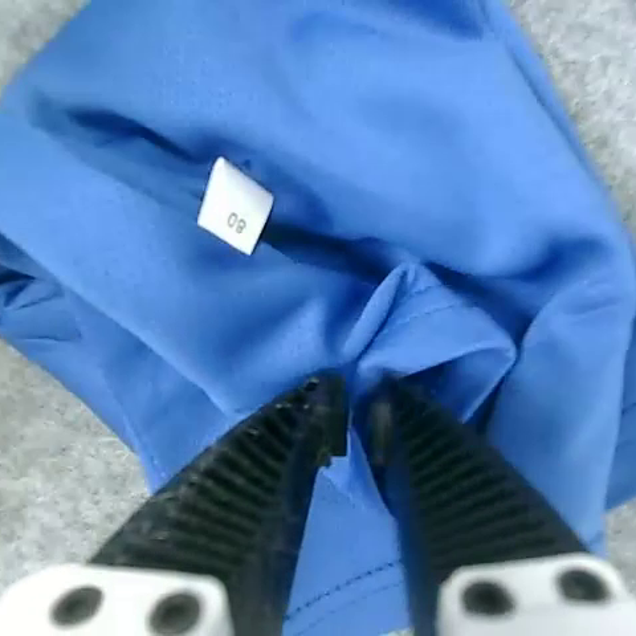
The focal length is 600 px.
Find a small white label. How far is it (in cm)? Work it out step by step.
Location: (233, 206)
Opposite edges: (205, 191), (266, 221)
Size in the image = √((266 - 205)² + (221 - 191)²) = 68 px
Actual size ≈ 1.3 cm
Depth = focal length × actual size / size in the image = 600 × 1.3 / 68 = 11.5 cm
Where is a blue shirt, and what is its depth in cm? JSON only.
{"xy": [402, 174], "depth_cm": 11.9}
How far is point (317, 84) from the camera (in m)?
0.116
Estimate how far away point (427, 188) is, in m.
0.120
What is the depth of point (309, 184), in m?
0.121
